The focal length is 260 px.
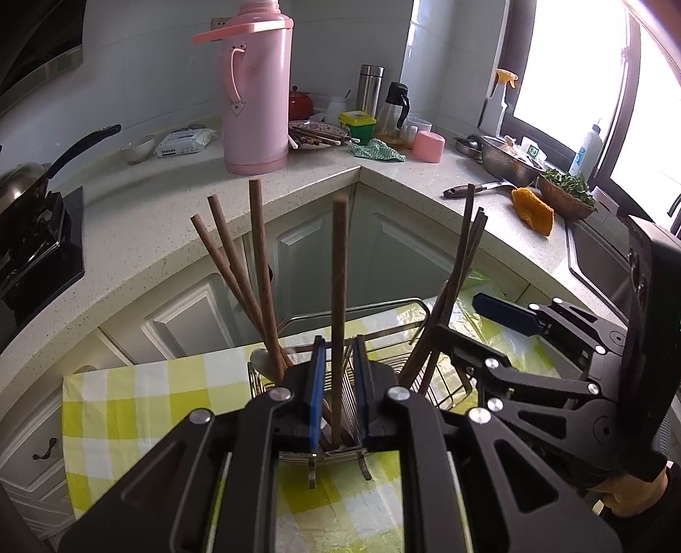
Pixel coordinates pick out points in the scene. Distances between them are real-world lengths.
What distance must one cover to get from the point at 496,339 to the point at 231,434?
0.431 meters

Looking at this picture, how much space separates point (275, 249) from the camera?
52.2 centimetres

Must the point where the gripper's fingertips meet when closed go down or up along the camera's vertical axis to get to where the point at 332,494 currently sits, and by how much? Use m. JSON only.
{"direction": "down", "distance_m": 0.196}

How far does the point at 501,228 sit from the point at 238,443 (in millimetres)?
521

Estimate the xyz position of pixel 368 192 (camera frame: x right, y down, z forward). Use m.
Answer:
(0.066, -0.200, 0.577)

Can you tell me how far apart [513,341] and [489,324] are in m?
0.056

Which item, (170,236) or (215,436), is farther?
(170,236)

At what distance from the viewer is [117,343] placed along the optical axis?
1.003 ft

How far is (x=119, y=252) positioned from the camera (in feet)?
0.938

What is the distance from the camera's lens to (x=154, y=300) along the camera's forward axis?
0.339 m

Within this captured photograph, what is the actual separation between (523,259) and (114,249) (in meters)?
0.675

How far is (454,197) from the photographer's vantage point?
0.477m

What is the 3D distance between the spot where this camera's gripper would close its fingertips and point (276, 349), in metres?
0.040

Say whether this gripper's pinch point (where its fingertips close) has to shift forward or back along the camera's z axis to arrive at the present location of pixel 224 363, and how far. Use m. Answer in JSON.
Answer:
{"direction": "forward", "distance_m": 0.174}

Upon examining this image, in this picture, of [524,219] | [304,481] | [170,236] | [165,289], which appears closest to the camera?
[304,481]

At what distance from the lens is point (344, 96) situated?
2.233 ft

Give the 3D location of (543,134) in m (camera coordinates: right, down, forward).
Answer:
(0.813, -0.580, 0.686)

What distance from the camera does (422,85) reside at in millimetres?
640

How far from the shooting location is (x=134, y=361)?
34.8cm

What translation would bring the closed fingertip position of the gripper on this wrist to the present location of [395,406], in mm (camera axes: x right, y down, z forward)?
(18, 4, -57)

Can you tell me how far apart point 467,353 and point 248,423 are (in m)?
0.123

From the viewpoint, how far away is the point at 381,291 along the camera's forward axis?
2.417 ft

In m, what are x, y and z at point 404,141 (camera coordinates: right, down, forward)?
(0.173, -0.369, 0.615)

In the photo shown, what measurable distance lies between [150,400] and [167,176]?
0.448 m

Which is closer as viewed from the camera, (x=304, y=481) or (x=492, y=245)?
(x=304, y=481)

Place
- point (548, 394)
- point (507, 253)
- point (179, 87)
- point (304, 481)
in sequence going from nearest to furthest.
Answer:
point (548, 394) < point (304, 481) < point (507, 253) < point (179, 87)

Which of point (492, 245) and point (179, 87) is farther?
point (179, 87)
